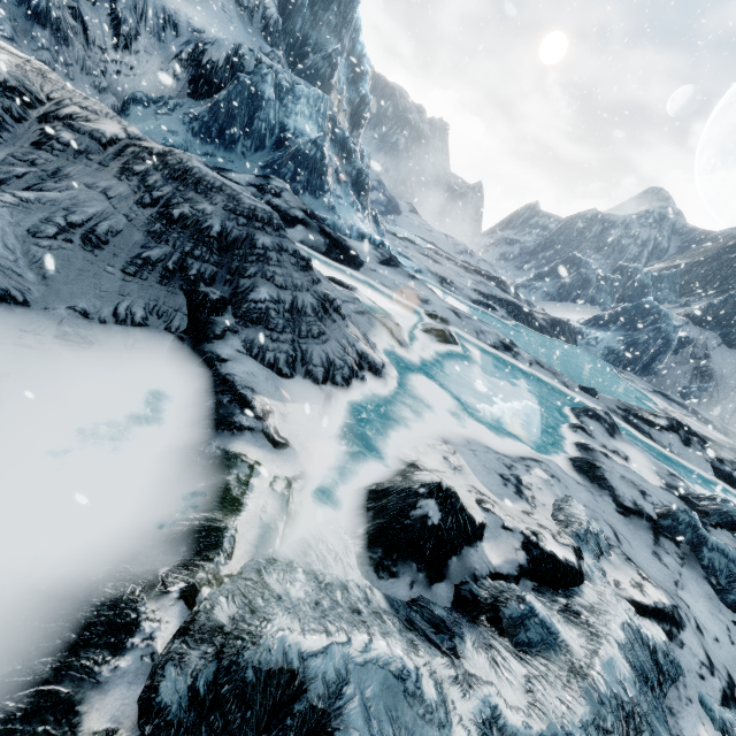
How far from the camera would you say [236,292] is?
187 inches

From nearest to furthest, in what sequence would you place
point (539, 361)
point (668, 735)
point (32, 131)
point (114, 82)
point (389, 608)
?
point (389, 608) → point (668, 735) → point (32, 131) → point (539, 361) → point (114, 82)

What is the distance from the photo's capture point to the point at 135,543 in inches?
90.0

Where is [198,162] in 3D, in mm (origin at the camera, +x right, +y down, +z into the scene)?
(-2697, -3264, 5852)

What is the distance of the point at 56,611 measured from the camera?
1829 millimetres

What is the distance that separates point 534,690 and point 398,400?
4.04 m

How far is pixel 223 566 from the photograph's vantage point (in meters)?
2.24

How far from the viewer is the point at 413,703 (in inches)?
70.0

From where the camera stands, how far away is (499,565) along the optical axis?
3.19 m

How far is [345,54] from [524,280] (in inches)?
1192

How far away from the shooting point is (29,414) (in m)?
2.74

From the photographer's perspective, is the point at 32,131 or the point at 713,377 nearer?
the point at 32,131

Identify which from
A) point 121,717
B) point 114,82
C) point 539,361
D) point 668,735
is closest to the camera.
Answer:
point 121,717

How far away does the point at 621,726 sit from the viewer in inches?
88.4

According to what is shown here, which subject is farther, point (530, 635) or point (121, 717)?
point (530, 635)

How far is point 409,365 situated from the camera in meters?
7.52

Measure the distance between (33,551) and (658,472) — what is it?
37.3 ft

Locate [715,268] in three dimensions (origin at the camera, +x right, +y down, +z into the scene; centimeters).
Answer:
(4221, -1207, 4466)

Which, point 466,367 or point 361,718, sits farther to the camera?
point 466,367

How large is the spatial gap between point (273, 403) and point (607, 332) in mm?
35250

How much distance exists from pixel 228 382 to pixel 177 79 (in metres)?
18.7

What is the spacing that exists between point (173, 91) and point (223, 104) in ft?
7.72

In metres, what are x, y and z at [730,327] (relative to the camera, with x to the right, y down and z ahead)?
(32.07, -3.61, 32.53)
